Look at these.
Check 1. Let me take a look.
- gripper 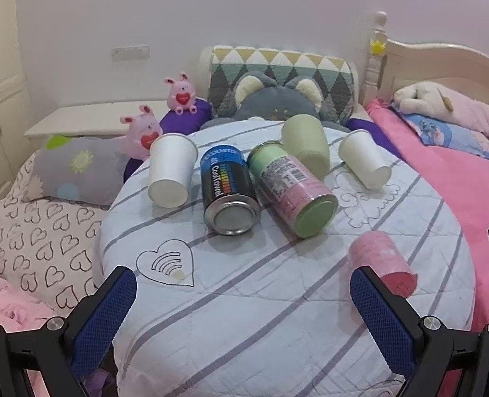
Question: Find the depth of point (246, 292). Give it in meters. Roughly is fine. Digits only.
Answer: 0.24

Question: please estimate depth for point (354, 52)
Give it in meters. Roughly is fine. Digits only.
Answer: 1.08

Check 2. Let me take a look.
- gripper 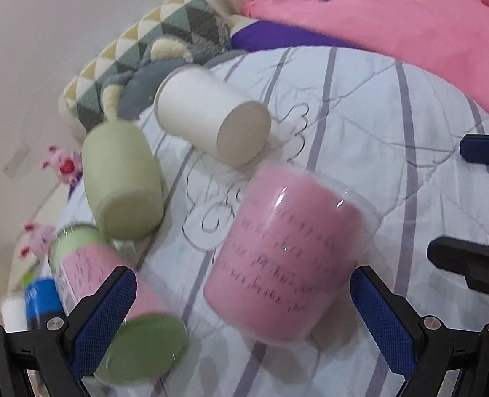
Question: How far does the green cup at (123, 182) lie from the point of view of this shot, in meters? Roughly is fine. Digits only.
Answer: 0.19

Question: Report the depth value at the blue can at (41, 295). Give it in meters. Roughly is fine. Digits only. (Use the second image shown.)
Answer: 0.16

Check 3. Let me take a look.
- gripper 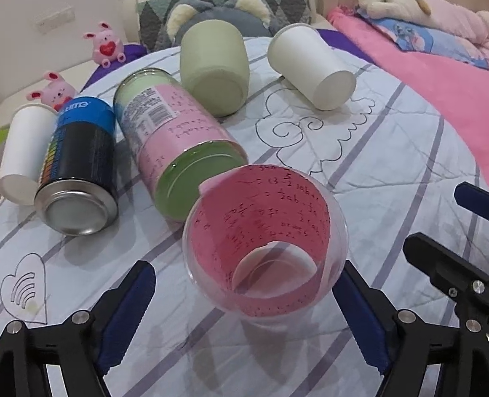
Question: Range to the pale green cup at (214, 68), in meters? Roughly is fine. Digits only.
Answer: 0.21

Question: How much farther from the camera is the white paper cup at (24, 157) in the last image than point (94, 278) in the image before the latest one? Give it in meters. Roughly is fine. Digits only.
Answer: 0.03

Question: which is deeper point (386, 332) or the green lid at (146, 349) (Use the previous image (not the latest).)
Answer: green lid at (146, 349)

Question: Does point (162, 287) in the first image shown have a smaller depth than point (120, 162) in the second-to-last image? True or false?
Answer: false

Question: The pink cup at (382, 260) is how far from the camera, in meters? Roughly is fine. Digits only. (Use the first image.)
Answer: 0.21

